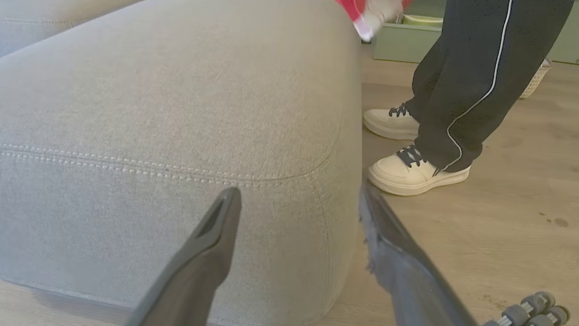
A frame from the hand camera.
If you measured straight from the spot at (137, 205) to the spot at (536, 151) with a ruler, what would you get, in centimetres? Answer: 112.5
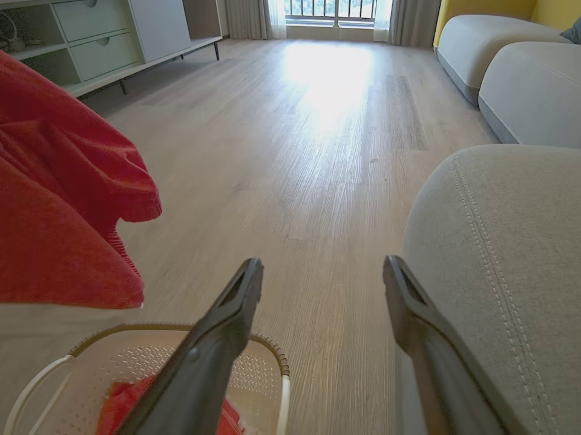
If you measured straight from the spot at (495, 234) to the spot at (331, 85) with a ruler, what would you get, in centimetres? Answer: 168.0
